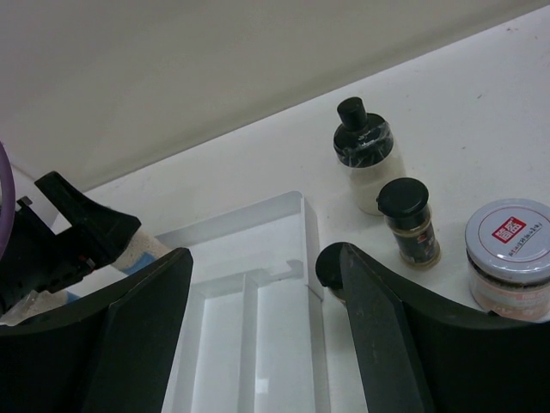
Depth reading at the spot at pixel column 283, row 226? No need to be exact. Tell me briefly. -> The depth is 456 millimetres.
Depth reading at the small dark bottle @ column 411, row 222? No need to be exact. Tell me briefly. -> The depth is 277 millimetres.
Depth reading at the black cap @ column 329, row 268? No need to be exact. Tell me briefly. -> The depth is 270 millimetres.
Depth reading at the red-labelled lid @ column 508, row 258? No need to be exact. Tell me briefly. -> The depth is 223 millimetres.
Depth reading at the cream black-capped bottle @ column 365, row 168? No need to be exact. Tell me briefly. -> The depth is 339 millimetres.
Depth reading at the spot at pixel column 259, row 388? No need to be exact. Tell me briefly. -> The depth is 343 millimetres.
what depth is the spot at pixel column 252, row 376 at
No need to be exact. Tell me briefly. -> It's about 350 millimetres away.
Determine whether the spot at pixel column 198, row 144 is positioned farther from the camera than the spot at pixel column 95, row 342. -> Yep
